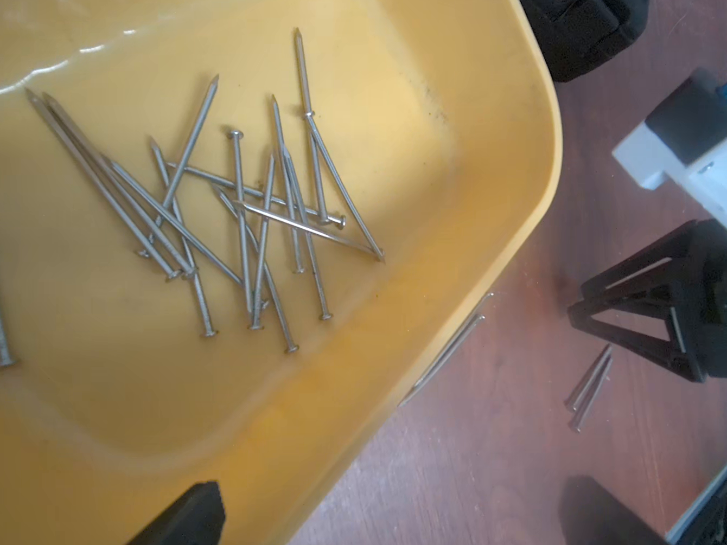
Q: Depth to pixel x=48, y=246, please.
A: ~5 in
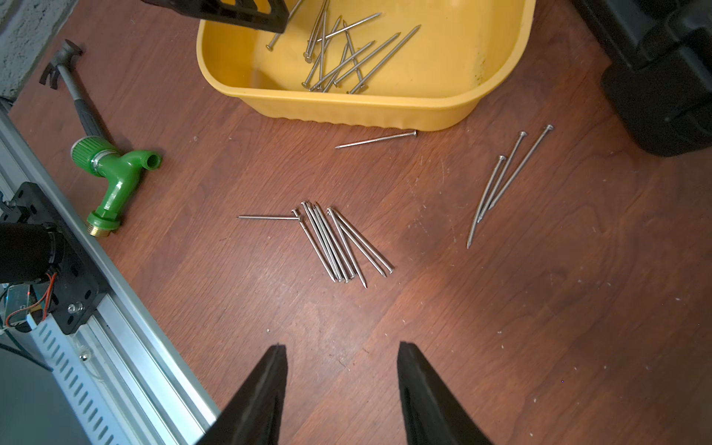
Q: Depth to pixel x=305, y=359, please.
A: ~9 in
